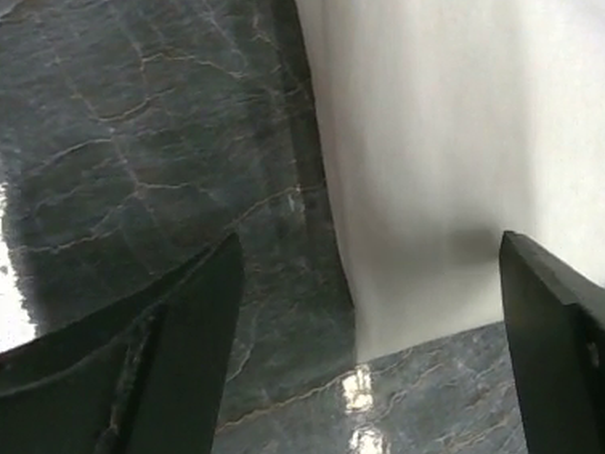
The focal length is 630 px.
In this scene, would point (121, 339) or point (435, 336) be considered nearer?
point (121, 339)

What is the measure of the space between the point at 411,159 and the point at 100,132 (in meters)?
0.071

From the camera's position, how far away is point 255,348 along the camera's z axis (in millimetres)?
161

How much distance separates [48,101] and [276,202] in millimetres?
56

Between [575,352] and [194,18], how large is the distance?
0.366 ft

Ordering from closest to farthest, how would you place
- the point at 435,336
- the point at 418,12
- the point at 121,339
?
the point at 121,339 < the point at 418,12 < the point at 435,336

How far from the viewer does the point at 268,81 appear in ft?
0.510

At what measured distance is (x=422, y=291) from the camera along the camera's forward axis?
153 mm

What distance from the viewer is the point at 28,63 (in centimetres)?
14.2

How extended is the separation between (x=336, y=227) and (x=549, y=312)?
0.065 meters

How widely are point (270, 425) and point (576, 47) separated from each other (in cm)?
12.0

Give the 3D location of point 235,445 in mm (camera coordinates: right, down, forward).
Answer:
(-16, 53, 162)

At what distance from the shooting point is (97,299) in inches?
5.92

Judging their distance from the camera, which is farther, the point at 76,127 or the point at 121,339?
the point at 76,127

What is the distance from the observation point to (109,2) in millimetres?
144

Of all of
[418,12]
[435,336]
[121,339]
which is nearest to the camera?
[121,339]

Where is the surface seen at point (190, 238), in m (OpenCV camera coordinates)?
(-0.026, 0.002, 0.154)

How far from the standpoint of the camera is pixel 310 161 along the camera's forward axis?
0.160 m

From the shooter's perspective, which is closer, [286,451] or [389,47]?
[389,47]

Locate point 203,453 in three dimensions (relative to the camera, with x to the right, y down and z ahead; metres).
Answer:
(-0.018, 0.042, 0.123)

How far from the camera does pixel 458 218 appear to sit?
0.481 feet

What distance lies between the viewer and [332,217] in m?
0.163

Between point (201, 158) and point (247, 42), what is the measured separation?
3.0cm
